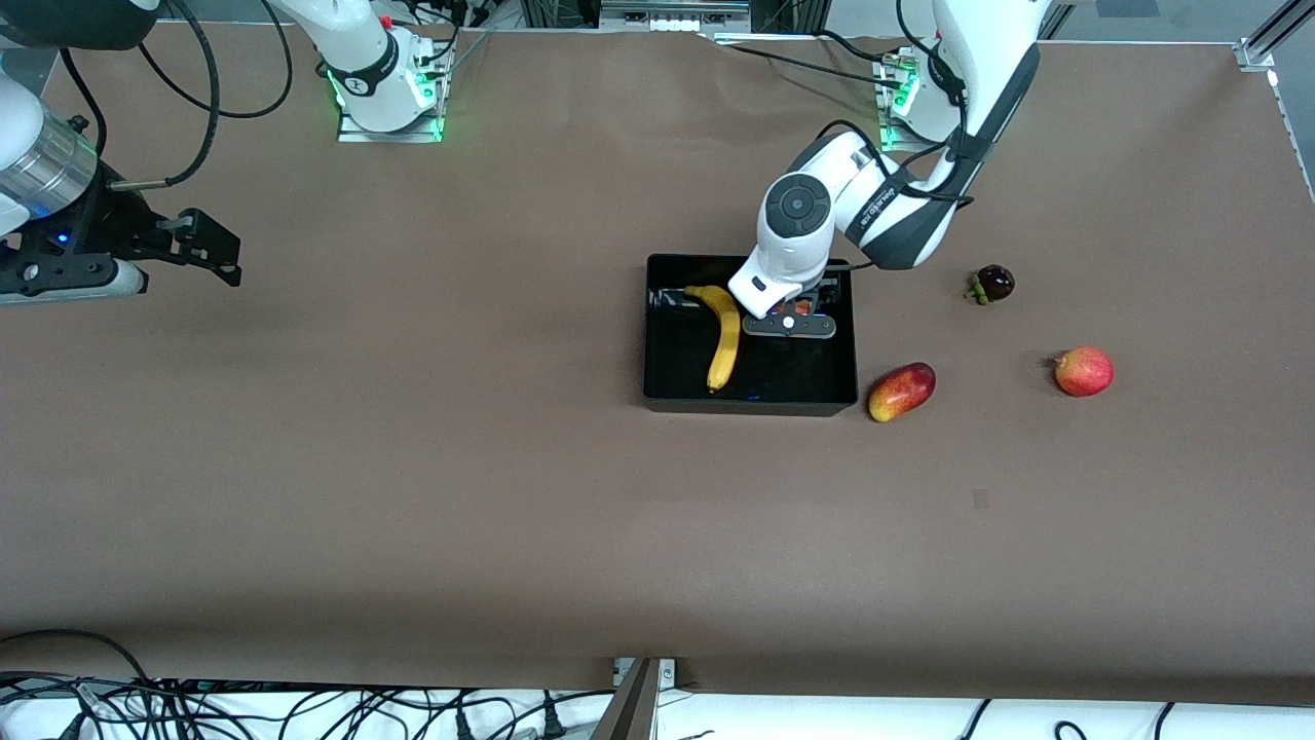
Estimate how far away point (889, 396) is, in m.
1.050
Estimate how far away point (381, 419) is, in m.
1.084
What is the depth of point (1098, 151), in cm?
125.1
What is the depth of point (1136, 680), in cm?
96.3
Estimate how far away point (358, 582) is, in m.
1.004
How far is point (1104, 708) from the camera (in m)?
0.954
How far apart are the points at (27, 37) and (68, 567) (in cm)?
90.2
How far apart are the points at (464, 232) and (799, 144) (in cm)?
63.8
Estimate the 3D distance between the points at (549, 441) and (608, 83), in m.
0.700
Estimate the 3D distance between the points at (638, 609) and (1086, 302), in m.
0.918
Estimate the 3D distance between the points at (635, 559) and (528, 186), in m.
0.689
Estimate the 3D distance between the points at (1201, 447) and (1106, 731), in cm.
46.9
